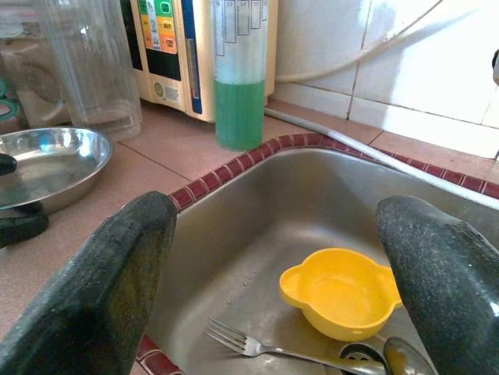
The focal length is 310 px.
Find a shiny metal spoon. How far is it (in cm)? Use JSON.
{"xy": [406, 361], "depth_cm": 32.3}
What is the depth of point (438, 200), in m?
0.350
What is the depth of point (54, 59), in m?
0.353
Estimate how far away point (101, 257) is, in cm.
6.2
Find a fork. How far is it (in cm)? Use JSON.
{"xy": [246, 345], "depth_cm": 34.3}
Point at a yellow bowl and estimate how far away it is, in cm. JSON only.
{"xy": [345, 293], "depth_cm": 37.5}
